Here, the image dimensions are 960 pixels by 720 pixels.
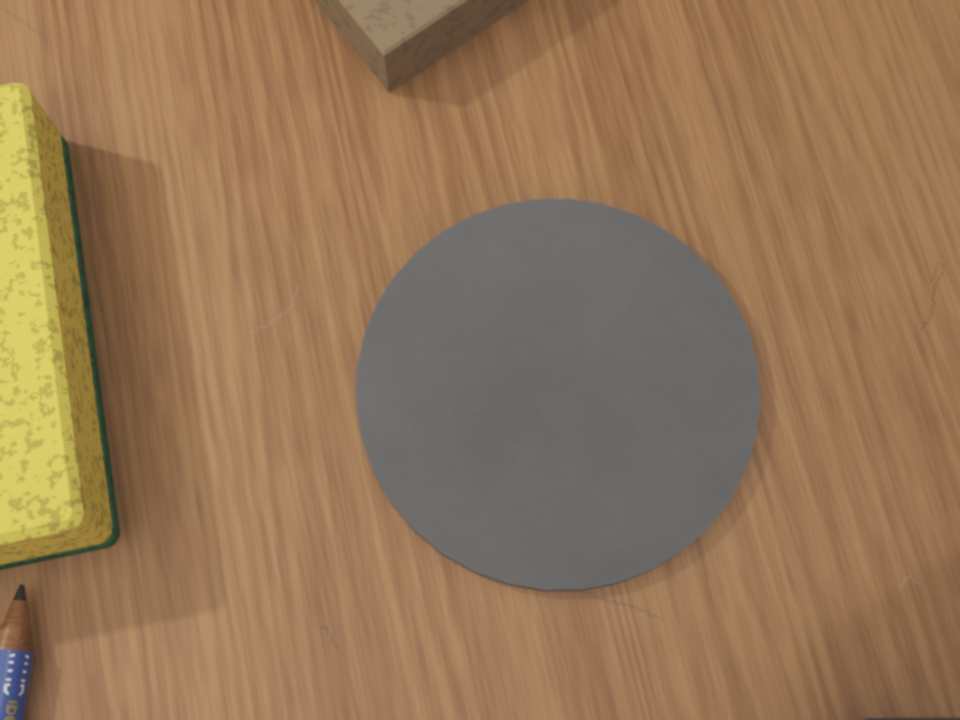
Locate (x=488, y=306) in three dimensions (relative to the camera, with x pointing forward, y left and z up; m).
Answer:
(0.325, -0.002, 0.014)

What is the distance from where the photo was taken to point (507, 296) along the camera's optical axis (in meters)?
0.325

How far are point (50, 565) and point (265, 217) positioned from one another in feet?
0.339

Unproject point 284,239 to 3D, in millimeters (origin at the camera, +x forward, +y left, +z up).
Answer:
(334, 51, 32)

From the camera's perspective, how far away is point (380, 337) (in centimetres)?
32.2

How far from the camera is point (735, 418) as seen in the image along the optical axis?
31.7cm

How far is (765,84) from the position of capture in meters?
0.346

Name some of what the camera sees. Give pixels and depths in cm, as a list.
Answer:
- coaster [557,394]: 31.8 cm

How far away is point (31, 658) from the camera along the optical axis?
0.981 ft

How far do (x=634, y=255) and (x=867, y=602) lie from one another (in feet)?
0.339

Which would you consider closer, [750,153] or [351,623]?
[351,623]

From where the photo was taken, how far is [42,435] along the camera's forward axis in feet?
0.936

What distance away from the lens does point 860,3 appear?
35.3 cm

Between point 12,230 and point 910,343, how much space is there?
22.4 cm

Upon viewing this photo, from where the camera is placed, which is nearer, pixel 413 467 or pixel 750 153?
pixel 413 467

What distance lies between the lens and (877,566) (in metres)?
0.311

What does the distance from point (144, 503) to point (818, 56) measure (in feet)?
0.705
